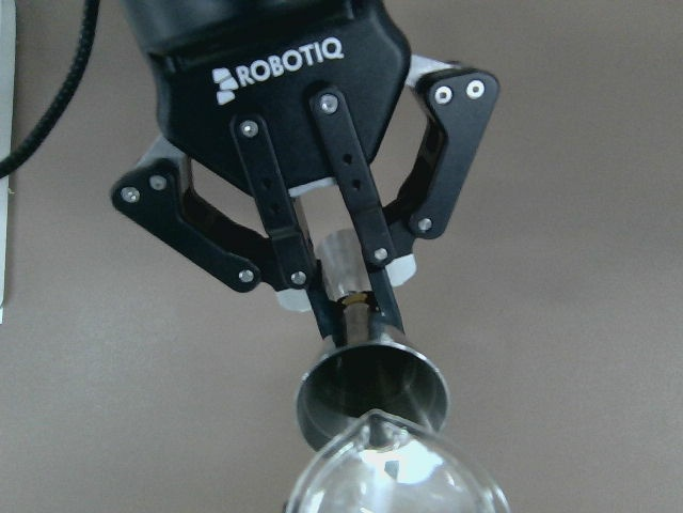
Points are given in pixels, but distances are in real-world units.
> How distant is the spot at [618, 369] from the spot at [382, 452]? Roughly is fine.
Approx. 242 mm.
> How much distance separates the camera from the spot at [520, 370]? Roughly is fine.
Approx. 337 mm.
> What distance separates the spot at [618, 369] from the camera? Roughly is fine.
Approx. 328 mm.
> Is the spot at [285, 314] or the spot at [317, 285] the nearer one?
The spot at [317, 285].
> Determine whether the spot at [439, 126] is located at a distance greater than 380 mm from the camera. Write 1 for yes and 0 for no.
0
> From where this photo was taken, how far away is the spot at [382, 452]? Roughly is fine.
Approx. 157 mm.
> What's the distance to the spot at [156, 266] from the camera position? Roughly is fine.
Approx. 372 mm.
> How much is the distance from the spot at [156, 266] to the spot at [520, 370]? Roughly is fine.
Approx. 273 mm.
